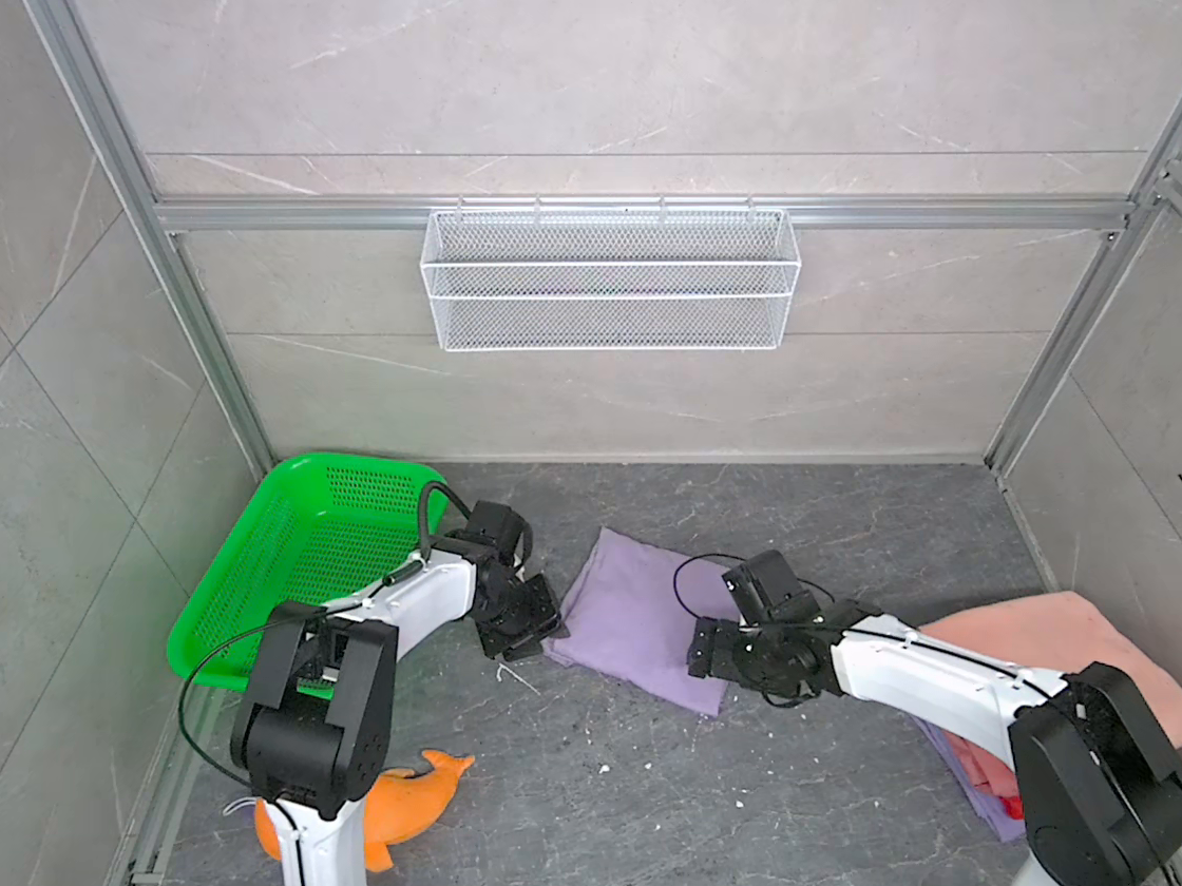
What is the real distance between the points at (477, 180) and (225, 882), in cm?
84.4
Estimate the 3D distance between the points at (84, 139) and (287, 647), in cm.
68.3
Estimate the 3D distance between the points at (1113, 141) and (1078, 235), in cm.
11.5
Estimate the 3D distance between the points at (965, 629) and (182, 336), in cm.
108.2
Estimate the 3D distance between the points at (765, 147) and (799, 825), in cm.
77.5
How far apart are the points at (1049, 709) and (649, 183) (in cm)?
71.3
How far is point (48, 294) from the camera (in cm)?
78.8
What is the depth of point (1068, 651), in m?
0.92
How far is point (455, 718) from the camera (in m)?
0.95
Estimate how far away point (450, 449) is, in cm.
124.3
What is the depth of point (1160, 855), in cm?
47.3
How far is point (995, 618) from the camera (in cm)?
94.3
